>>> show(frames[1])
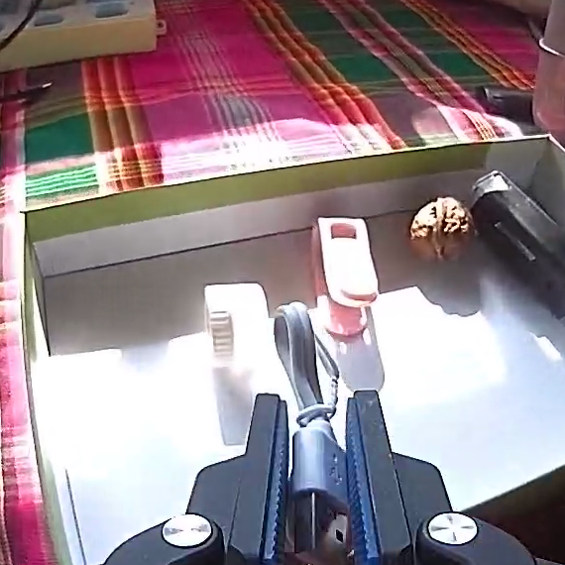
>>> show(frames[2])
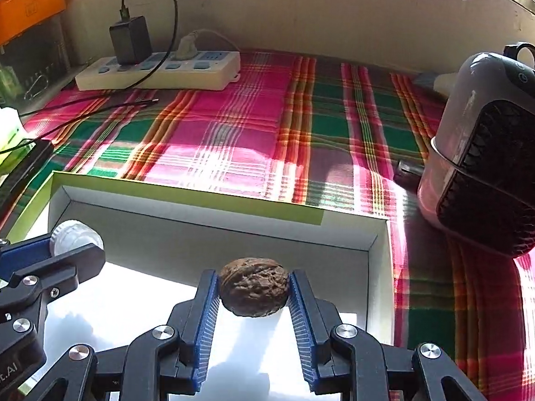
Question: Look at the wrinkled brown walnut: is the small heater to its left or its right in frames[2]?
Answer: right

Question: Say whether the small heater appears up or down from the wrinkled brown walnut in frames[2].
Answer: up

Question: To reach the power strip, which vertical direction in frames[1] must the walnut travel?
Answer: up

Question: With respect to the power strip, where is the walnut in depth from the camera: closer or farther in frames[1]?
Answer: closer

